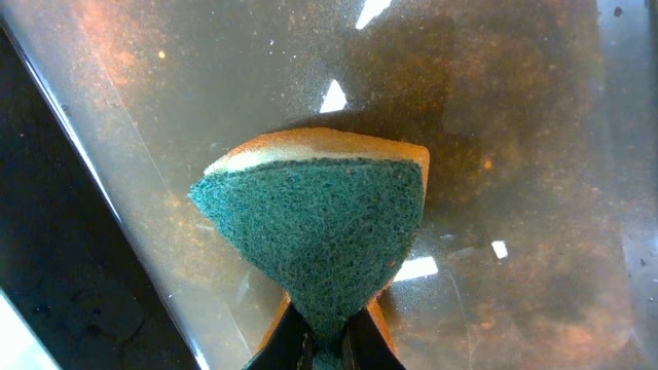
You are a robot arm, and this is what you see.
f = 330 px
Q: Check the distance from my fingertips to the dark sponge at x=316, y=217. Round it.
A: Something like 0.04 m.
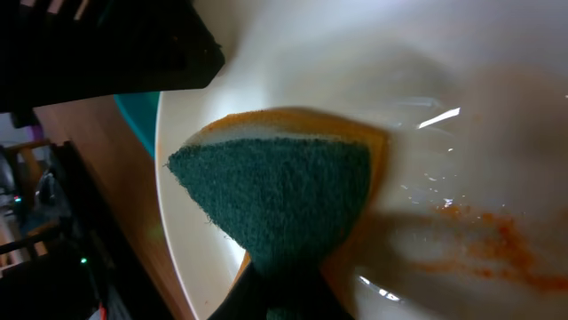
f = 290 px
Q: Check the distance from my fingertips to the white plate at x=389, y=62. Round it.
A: Something like 0.07 m.
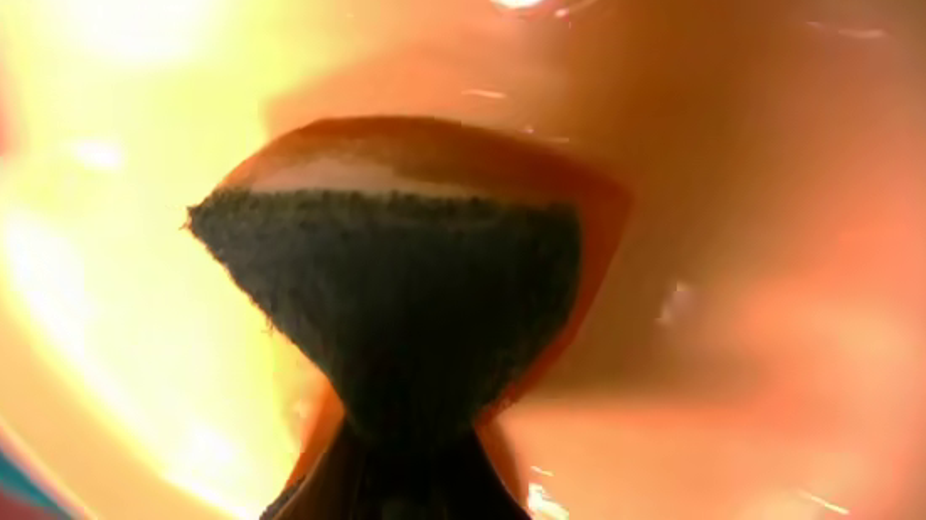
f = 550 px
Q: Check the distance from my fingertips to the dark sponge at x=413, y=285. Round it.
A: Something like 0.03 m.
